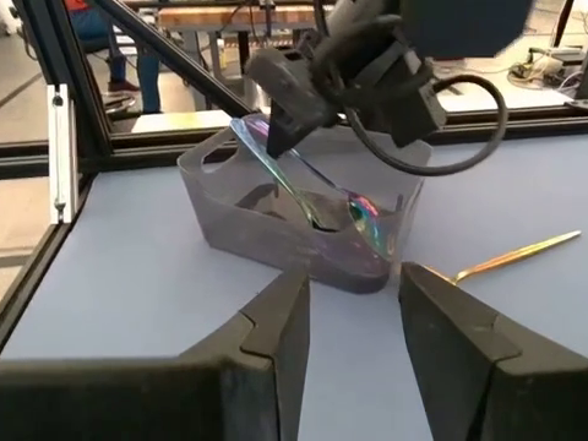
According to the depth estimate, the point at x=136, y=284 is 34 cm from the camera.
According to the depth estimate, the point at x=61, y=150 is 44 cm from the camera.
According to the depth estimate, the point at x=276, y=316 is 7 cm from the camera.
